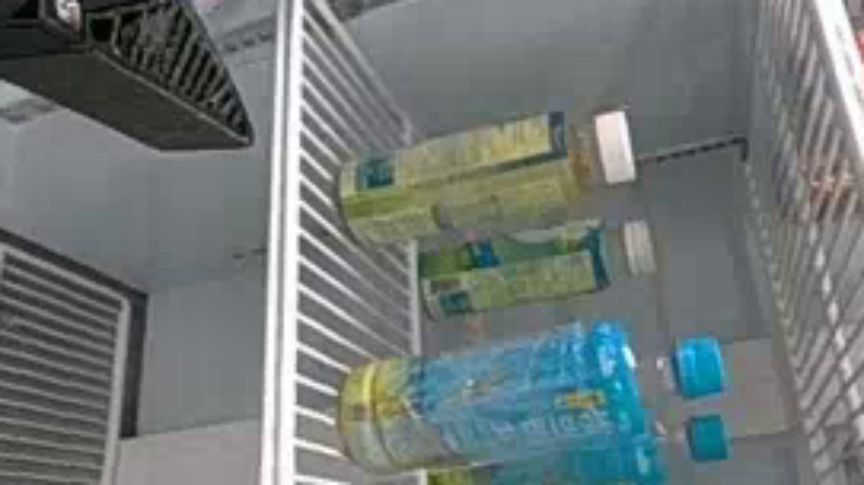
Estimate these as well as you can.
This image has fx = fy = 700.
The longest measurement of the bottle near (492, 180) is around 7.0 inches.
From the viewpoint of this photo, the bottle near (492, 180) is 15.8 inches away.
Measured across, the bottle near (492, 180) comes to 2.4 inches.
